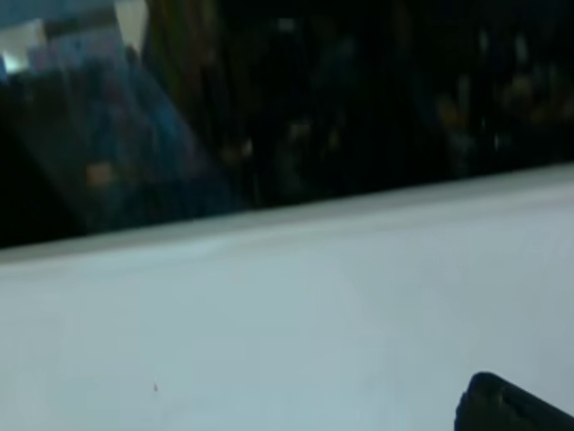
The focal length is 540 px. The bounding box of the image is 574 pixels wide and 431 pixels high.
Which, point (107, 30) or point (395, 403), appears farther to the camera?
point (395, 403)

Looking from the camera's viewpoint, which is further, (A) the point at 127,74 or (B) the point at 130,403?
(B) the point at 130,403

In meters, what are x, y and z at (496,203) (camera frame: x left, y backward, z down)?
(-0.220, -0.622, -0.013)

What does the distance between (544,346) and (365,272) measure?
22.2 centimetres

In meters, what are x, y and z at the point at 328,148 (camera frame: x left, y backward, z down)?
(-0.045, -0.644, -0.078)

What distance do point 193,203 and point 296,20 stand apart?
243mm

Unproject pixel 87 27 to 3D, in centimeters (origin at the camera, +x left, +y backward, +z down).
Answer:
(23.0, -59.3, -21.8)

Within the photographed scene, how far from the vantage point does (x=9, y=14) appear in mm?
585

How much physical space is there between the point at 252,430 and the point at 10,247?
40.0 cm

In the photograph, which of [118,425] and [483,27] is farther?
[118,425]

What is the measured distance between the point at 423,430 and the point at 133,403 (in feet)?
1.200

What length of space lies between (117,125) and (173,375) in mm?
321

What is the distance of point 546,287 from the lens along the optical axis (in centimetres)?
64.6

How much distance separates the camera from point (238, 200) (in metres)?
0.661

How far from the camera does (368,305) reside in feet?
2.129

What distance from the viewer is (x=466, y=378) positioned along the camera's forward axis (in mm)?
679

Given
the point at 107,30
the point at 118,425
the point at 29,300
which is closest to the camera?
the point at 107,30

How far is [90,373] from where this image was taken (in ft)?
2.212

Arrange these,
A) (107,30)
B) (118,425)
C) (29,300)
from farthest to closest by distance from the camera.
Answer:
1. (118,425)
2. (29,300)
3. (107,30)

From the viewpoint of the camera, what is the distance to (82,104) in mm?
620

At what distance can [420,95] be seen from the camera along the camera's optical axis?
62.8 centimetres

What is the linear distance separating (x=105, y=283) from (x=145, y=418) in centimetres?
19.7

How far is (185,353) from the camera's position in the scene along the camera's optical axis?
2.185ft
